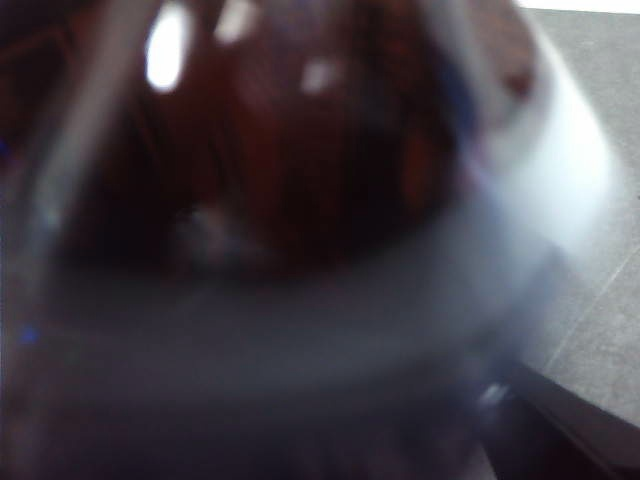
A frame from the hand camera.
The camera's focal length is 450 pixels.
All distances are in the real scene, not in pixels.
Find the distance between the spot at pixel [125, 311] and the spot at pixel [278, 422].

7.9 centimetres.

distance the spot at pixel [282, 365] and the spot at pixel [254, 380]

1.1 centimetres.

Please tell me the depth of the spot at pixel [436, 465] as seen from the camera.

12.5 centimetres.

